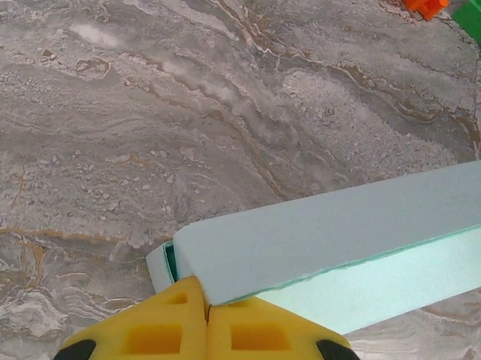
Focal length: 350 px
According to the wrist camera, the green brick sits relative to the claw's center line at 0.064 metres up.
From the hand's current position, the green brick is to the right.
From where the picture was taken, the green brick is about 0.299 metres away.
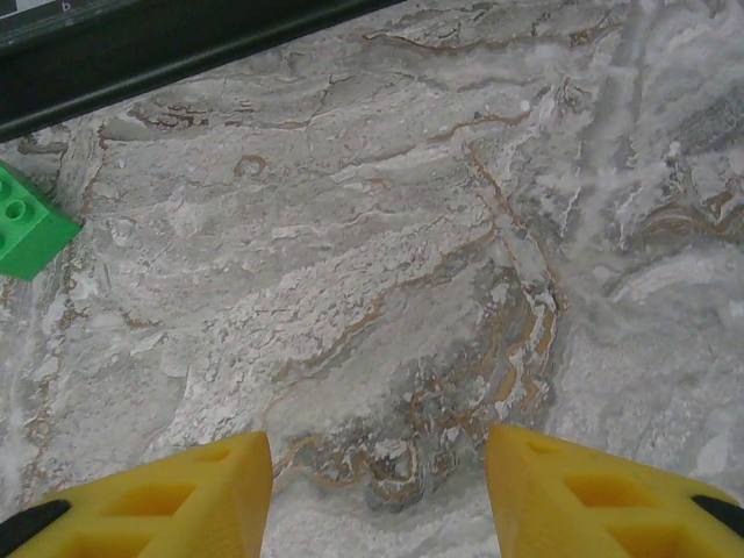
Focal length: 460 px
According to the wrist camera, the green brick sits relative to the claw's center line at 0.012 metres up.
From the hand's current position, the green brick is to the left.
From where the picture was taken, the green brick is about 0.182 metres away.
